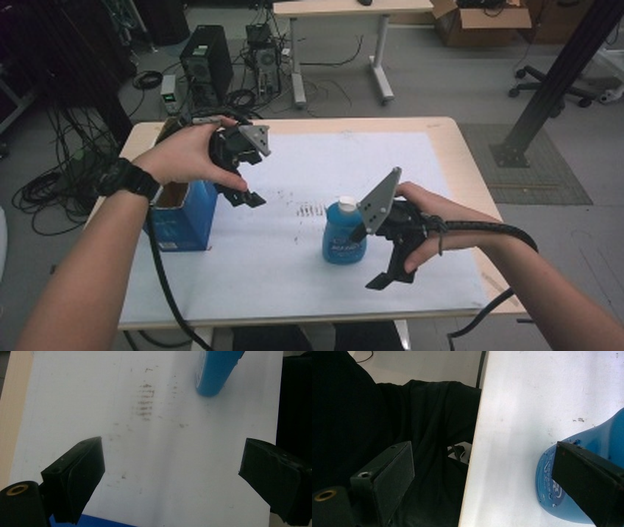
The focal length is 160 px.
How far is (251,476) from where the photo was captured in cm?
8.5

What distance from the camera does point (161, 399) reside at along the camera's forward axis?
0.31 metres

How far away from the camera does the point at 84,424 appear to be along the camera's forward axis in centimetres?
32.1

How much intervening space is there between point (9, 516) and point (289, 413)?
515mm

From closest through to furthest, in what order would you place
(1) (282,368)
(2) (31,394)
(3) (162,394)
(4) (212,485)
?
(4) (212,485)
(3) (162,394)
(2) (31,394)
(1) (282,368)

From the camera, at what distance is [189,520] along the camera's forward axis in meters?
0.28

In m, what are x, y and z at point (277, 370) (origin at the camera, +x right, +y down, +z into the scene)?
(0.219, -0.124, 0.285)

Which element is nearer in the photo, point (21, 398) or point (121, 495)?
point (121, 495)

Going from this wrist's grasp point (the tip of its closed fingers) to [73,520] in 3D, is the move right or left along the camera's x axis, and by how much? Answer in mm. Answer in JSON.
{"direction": "left", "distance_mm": 45}

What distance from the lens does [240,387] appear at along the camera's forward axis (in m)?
0.29

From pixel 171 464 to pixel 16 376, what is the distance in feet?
1.32

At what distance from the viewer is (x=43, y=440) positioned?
12.95 inches

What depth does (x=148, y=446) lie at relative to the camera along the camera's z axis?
0.30 metres

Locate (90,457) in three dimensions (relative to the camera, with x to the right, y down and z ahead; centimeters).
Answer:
(-3.3, 0.9, 8.1)

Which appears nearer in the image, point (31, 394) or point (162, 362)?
point (162, 362)

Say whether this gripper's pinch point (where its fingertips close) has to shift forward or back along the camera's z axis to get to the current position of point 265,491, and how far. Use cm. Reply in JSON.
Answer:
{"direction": "back", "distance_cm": 3.9}

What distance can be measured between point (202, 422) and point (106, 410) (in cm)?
18.8

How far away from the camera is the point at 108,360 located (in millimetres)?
328

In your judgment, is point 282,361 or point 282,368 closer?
point 282,361

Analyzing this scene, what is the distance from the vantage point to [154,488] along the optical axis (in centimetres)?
29.1

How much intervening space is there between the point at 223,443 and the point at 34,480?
1.247ft

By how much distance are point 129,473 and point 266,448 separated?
25.4cm

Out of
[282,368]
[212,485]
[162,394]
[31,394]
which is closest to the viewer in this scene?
[212,485]

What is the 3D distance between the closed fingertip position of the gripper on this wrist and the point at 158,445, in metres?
0.18

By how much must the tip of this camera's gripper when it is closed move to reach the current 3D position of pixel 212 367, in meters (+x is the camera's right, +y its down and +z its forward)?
(0.062, -0.100, 0.090)

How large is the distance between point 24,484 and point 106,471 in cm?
25.3

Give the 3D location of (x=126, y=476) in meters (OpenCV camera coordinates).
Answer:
(-0.055, 0.071, 0.300)
